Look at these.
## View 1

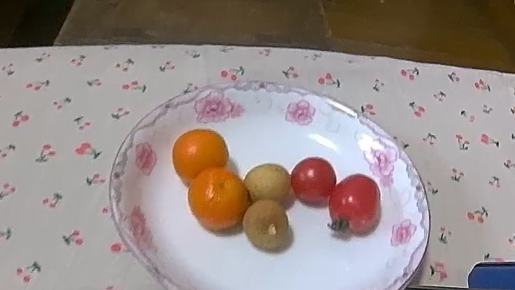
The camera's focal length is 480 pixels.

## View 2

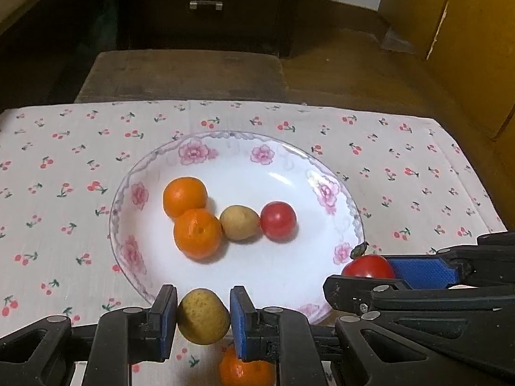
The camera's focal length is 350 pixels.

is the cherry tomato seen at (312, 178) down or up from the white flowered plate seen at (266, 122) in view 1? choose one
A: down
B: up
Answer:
A
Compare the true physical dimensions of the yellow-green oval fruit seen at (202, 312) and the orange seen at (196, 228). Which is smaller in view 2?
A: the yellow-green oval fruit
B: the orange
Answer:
A
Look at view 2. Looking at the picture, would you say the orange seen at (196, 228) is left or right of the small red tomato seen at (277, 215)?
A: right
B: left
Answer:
B
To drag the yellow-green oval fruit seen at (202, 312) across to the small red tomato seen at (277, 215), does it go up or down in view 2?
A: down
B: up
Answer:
B
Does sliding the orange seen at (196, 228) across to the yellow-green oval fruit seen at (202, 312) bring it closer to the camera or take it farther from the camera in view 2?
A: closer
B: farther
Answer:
A
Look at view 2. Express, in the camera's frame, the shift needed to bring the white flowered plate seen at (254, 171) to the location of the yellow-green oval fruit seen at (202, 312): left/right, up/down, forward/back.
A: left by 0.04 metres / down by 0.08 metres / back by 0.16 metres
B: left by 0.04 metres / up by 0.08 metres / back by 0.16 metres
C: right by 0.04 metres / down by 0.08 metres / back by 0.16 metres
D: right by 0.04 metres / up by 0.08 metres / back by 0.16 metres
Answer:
A
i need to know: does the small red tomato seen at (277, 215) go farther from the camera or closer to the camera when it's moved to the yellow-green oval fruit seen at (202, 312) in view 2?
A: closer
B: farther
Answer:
A
